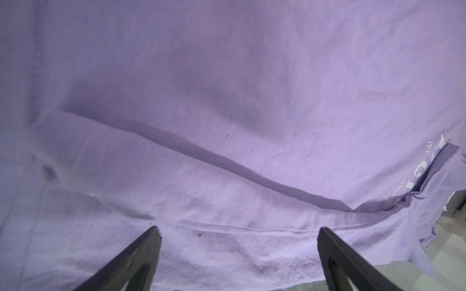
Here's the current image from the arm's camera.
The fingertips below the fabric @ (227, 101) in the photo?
yes
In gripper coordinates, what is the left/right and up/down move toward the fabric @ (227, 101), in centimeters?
left by 0.6cm / up by 6.4cm
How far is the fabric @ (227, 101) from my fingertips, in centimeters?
7.7cm
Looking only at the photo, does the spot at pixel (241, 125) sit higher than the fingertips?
yes
